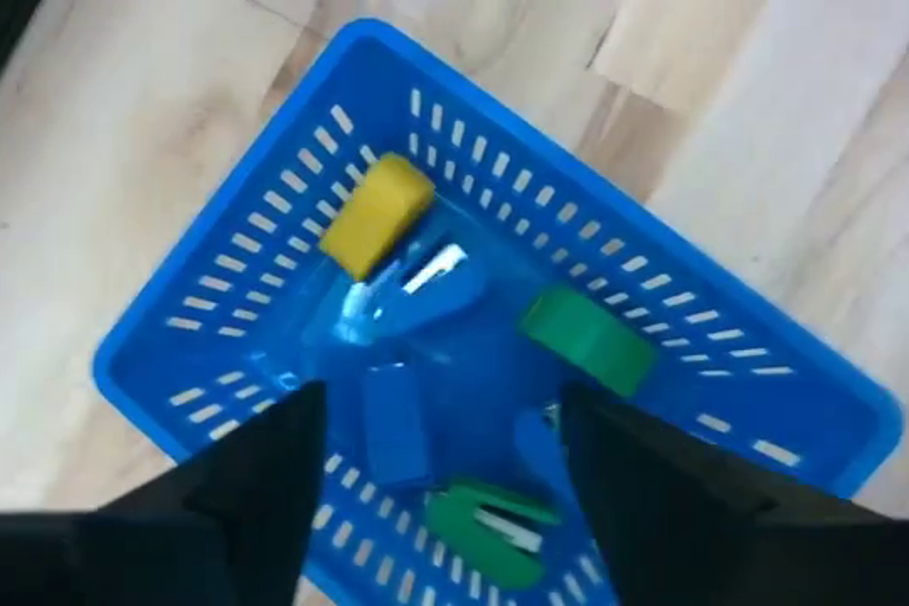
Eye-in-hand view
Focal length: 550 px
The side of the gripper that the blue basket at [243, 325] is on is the left.
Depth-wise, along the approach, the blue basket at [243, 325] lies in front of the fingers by 6.4 cm.
